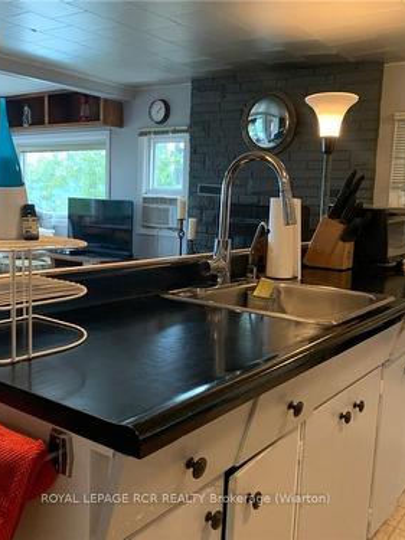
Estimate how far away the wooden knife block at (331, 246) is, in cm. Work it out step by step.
Edges: (327, 216), (327, 269)
Real span ~ 22.9 cm
Span in pixels = 269 - 216 = 53 px
Focal length ~ 540 px
Distance = focal length * real span / span in pixels = 540 * 22.9 / 53 = 233.3 cm
